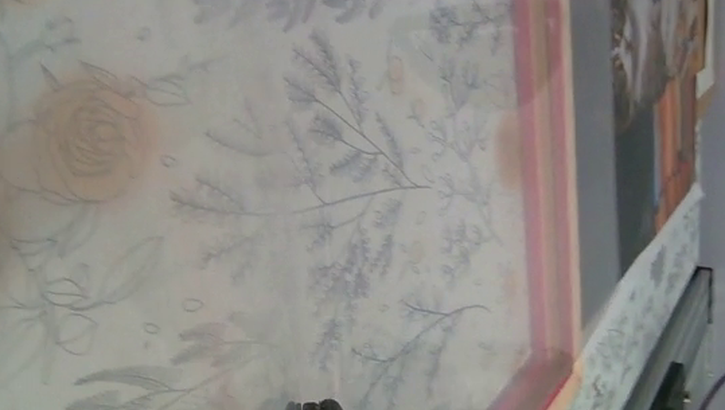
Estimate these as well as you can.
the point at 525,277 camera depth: 31.9 cm.
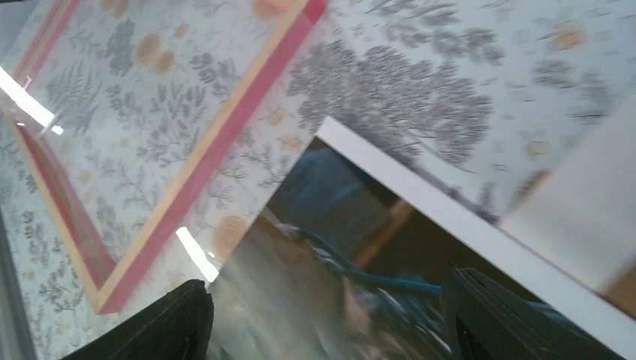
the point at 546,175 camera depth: 17.2 cm.
